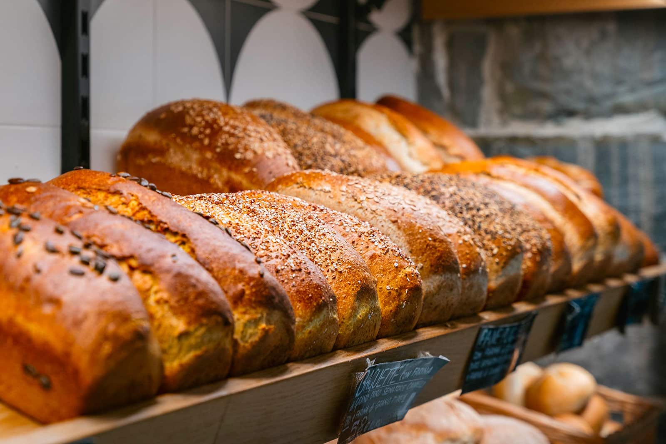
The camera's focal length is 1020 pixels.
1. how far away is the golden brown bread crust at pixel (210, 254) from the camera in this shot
approximately 786 mm
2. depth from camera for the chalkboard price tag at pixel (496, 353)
approximately 1063 mm
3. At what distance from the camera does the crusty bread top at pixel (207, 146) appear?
approximately 1114 mm
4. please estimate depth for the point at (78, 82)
approximately 1130 mm
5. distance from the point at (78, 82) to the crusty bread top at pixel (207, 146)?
approximately 163 mm
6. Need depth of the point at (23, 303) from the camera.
approximately 703 mm
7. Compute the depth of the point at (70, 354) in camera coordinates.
approximately 692 mm
